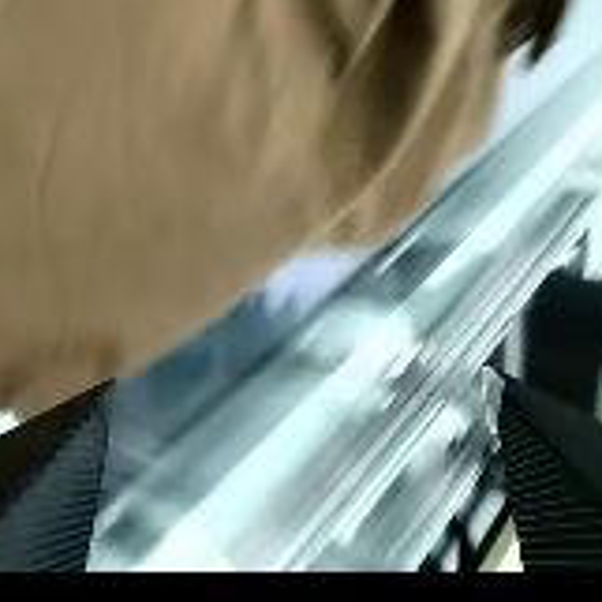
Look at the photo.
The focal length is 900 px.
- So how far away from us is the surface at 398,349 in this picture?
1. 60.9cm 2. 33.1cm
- 1. 60.9cm
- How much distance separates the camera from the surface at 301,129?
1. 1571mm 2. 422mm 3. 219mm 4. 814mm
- 2. 422mm
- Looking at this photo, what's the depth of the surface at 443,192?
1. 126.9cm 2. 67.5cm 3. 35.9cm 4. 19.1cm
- 2. 67.5cm
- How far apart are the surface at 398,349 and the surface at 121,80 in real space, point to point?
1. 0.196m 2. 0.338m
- 2. 0.338m
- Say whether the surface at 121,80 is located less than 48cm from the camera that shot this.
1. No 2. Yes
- 2. Yes
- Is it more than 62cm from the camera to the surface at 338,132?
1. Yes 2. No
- 2. No
